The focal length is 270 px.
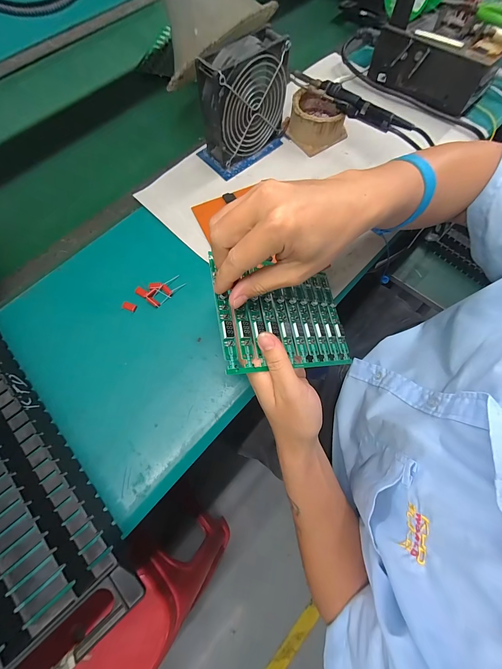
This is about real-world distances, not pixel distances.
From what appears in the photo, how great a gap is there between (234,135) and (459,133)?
0.37 metres

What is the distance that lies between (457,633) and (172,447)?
25.0 centimetres

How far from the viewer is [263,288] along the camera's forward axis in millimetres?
234

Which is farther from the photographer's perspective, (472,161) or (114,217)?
(114,217)

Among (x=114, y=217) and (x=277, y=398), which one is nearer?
(x=277, y=398)

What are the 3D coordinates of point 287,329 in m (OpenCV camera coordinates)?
(0.038, -0.005, 0.282)

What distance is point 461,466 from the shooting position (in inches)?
8.28

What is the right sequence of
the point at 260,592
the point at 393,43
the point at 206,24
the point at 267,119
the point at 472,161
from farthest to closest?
1. the point at 260,592
2. the point at 393,43
3. the point at 267,119
4. the point at 206,24
5. the point at 472,161

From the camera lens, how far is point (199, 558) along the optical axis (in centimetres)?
64.9

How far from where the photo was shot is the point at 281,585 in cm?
103.7

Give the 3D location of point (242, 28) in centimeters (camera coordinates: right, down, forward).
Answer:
(-1.0, -36.1, 32.1)

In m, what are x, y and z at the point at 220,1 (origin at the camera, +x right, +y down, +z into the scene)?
(-0.037, -0.401, 0.328)

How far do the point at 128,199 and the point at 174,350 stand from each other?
24.2 centimetres

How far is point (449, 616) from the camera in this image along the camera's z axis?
0.17 m

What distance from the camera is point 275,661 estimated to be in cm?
76.9

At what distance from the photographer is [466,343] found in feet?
1.03

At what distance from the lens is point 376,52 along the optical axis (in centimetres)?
45.7

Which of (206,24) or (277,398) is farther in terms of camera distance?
(206,24)

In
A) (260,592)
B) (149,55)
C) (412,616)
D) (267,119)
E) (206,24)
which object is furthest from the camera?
(260,592)

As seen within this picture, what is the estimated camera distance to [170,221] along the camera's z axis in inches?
15.08

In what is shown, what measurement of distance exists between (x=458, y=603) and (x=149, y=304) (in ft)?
1.22

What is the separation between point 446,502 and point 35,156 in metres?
0.77

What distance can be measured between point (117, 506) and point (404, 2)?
0.77 metres
